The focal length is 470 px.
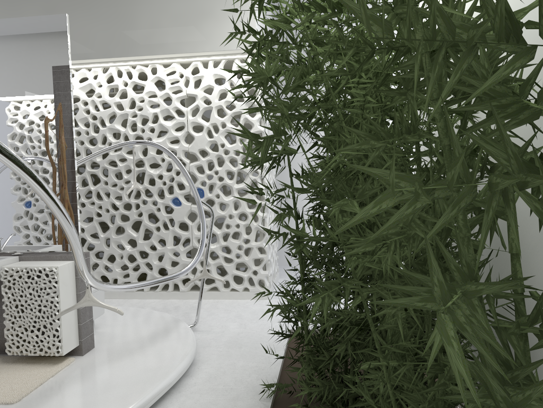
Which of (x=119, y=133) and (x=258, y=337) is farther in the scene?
(x=119, y=133)

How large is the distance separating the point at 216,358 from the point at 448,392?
10.4 feet

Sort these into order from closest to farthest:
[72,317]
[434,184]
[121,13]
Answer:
1. [434,184]
2. [72,317]
3. [121,13]

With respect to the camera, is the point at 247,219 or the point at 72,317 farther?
the point at 247,219

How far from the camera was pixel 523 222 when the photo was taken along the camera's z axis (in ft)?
6.74

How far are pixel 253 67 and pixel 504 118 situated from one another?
0.75 meters

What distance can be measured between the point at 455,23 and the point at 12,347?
4093mm

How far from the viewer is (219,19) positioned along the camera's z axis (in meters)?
5.59

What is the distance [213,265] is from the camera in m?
6.22

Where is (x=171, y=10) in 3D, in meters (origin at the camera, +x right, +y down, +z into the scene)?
(-1.21, -2.32, 5.65)

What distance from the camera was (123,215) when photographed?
262 inches

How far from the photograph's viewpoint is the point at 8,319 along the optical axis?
3.72 meters

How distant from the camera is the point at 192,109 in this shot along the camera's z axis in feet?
20.1

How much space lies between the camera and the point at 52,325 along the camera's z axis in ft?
12.0

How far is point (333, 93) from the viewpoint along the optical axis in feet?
6.78

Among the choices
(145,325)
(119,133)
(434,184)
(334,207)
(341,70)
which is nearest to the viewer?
(434,184)

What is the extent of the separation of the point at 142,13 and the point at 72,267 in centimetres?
337

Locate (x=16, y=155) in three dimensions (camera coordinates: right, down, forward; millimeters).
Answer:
(-993, -187, 1829)

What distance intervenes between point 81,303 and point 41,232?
140 cm

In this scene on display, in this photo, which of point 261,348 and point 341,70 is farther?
point 261,348

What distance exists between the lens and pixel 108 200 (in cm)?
635

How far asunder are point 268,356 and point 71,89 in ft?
9.38

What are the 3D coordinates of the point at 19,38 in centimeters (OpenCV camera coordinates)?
(-212, -139, 396)
